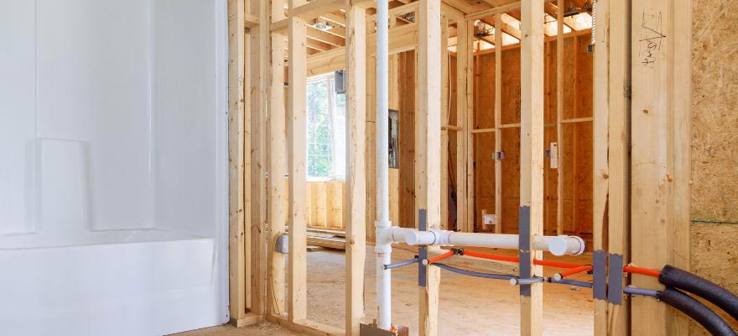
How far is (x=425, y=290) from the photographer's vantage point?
84.7 inches

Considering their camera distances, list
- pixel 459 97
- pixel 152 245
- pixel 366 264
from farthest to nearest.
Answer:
pixel 459 97
pixel 366 264
pixel 152 245

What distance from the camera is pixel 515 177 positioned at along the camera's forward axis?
7.35 m

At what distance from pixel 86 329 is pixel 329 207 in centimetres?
619

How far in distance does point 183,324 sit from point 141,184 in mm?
1135

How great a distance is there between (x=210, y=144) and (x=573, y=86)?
17.7 feet

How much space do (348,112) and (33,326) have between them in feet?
6.01

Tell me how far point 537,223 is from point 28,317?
237 centimetres

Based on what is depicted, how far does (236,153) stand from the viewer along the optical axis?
3.04 m

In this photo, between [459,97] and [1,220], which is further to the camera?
[459,97]

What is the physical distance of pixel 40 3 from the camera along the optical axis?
3.21 meters

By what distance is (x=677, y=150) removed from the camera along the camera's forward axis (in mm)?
1548

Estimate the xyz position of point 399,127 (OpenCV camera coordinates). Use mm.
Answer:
(425, -565, 7062)

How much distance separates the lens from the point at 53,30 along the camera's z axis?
3.24 metres

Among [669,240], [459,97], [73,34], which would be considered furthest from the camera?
[459,97]

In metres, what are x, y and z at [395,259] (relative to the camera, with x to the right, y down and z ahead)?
(0.28, 0.97, 5.38)

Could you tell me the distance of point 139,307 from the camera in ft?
9.04

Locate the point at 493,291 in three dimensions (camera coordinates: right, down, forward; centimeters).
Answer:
(94, 93, 382)

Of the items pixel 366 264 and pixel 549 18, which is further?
pixel 549 18

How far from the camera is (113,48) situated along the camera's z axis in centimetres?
348

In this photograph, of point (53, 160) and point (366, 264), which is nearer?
point (53, 160)

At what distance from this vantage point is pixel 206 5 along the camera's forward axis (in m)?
3.08

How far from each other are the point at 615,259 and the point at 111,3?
3481 millimetres
